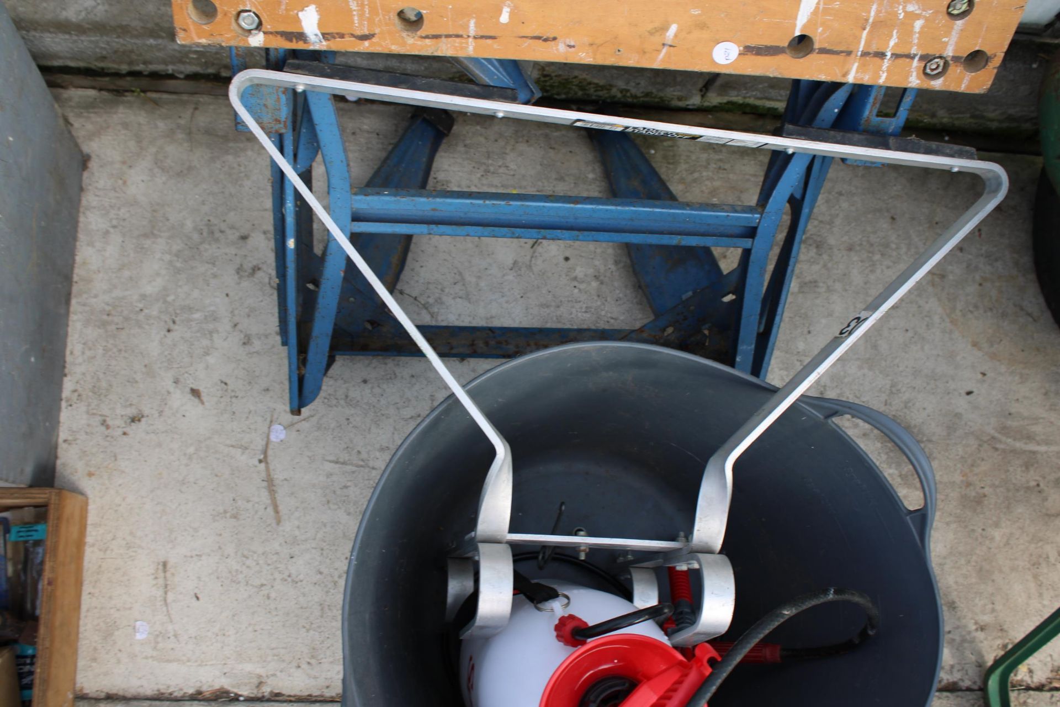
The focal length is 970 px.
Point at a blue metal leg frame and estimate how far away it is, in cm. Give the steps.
Pixel: (631, 221)
Edge pixels: (281, 242), (901, 125)
Apparent span = √((901 - 281)² + (242 - 125)²) = 631 px
True span ≈ 57.0 cm
Distance = focal length × true span / apparent span = 970 × 57.0 / 631 = 87.6 cm
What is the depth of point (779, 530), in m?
0.848
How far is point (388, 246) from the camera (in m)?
0.977
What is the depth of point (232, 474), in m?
1.011
